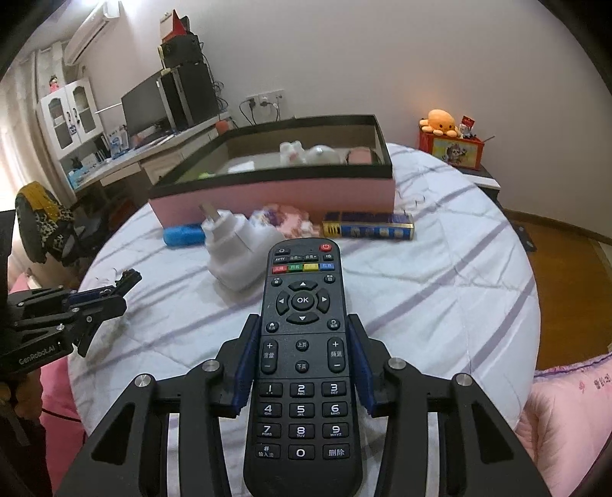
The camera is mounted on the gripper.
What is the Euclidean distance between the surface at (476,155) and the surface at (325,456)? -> 130.3 centimetres.
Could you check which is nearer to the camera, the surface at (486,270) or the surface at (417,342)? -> The surface at (417,342).
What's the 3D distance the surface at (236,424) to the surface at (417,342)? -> 11.3 centimetres.
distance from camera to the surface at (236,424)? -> 10.3 centimetres.
